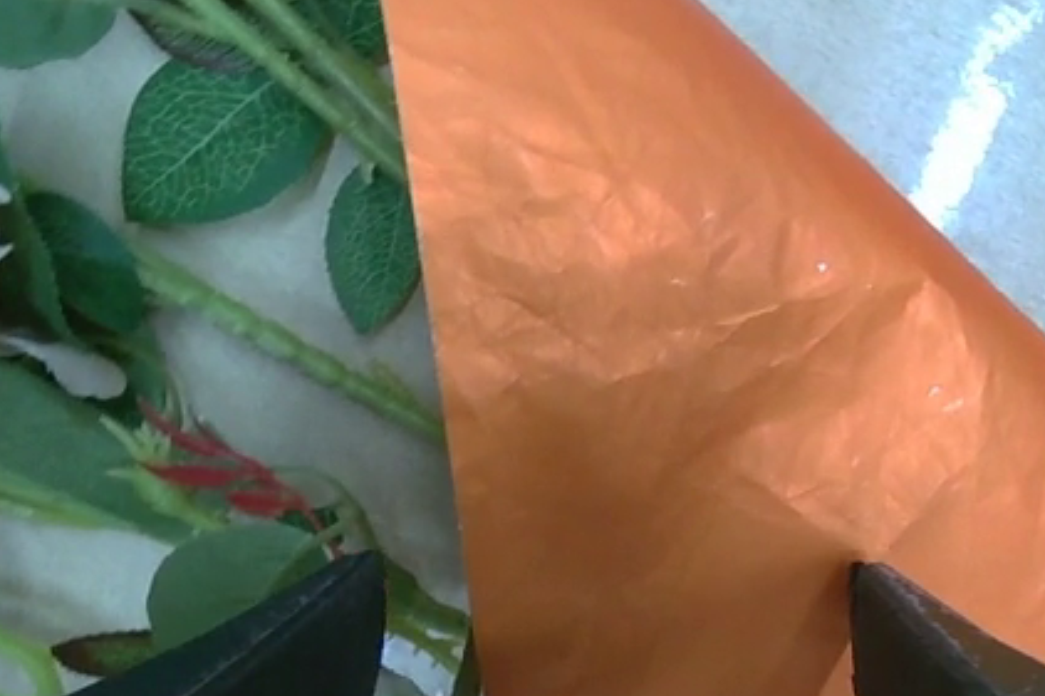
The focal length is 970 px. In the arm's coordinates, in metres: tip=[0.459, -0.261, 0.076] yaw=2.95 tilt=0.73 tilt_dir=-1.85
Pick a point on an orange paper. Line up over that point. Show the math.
Orange paper: pixel (731, 380)
Where the gripper would land: (614, 578)
Gap right in the image ≈ 0.015 m
Gap up in the image ≈ 0.031 m
Image right, in the arm's axes = (cos(yaw), sin(yaw)) = (cos(2.95), sin(2.95)) = (-0.982, 0.190)
Image up, in the arm's axes = (-sin(yaw), cos(yaw)) = (-0.190, -0.982)
Move = gap right × image right + gap up × image up = 0.015 × (-0.982, 0.190) + 0.031 × (-0.190, -0.982) = (-0.021, -0.028) m
New position = tip + move = (0.459, -0.261) + (-0.021, -0.028) = (0.438, -0.289) m
Distance to move = √((-0.021)² + (-0.028)²) = 0.035 m
Already lined up (within 0.02 m)? 0.035 ≥ 0.02, so no
